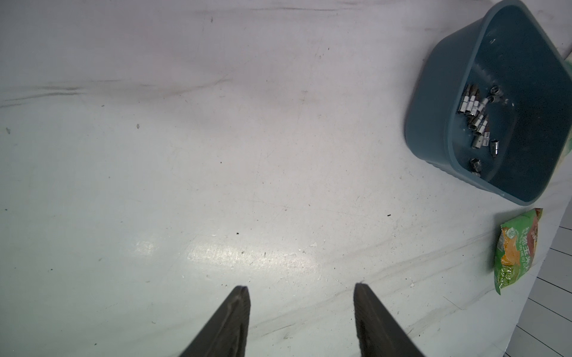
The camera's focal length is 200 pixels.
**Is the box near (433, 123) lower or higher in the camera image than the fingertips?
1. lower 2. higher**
2. higher

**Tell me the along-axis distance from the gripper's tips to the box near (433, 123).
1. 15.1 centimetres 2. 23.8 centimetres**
1. 15.1 centimetres

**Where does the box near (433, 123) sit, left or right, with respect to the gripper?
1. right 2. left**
1. right

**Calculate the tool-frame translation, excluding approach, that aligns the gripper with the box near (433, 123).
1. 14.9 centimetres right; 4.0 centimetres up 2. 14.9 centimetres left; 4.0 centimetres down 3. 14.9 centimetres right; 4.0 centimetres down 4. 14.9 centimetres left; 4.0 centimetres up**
1. 14.9 centimetres right; 4.0 centimetres up

